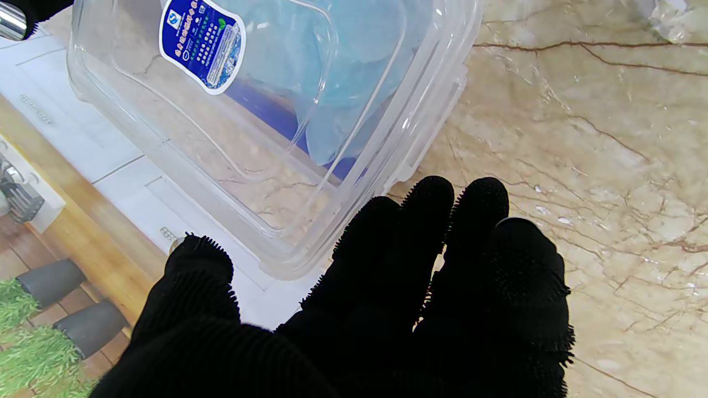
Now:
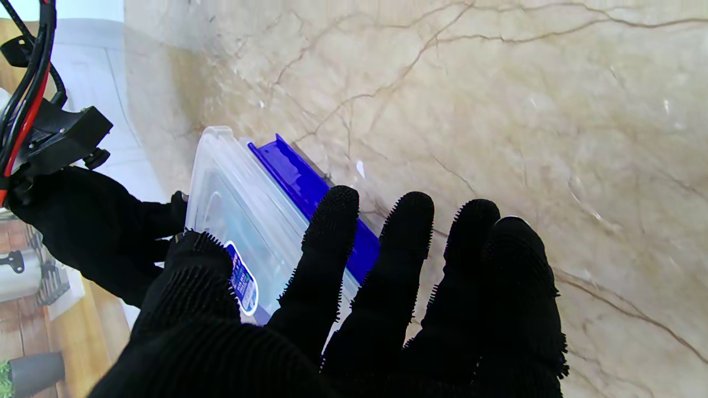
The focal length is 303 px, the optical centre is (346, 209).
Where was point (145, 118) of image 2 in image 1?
out of view
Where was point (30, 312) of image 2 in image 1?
[12, 231]
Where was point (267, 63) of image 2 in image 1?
out of view
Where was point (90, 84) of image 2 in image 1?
out of view
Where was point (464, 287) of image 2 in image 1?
on the gripper
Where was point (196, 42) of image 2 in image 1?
out of view
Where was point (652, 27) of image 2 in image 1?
out of view
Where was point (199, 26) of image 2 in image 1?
out of view
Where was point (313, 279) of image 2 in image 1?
on the gripper
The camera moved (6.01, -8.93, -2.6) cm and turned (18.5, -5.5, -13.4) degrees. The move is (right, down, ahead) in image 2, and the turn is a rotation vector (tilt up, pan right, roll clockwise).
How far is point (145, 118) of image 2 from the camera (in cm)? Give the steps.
Match in image 1: out of view, so can't triangulate
Estimated depth ≈ 67.3 cm
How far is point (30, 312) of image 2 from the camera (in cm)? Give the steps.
Match in image 1: (12, 231)
Lens distortion: too large to triangulate
Estimated depth ≈ 41.9 cm
